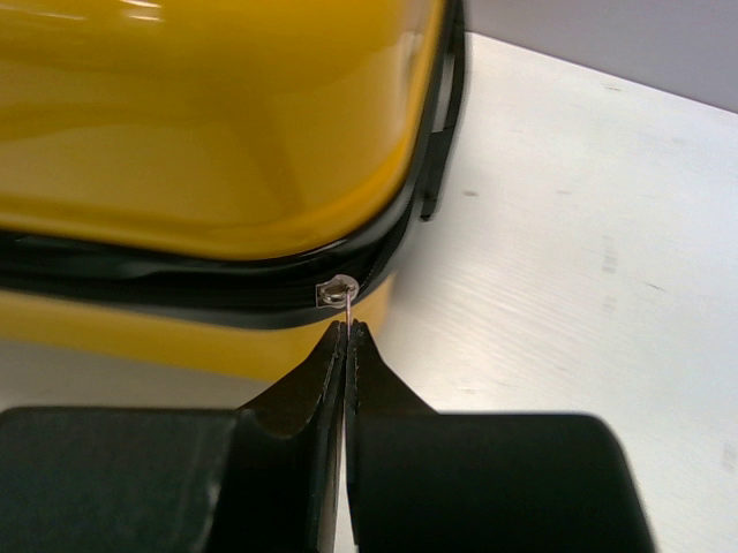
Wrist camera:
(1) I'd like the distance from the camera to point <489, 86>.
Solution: 0.420 m.
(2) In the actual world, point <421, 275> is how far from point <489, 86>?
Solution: 0.226 m.
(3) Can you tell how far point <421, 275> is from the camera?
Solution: 0.304 m.
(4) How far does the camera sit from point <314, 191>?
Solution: 0.138 m.
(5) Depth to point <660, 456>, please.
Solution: 0.244 m.
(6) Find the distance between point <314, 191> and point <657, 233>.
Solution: 0.299 m.
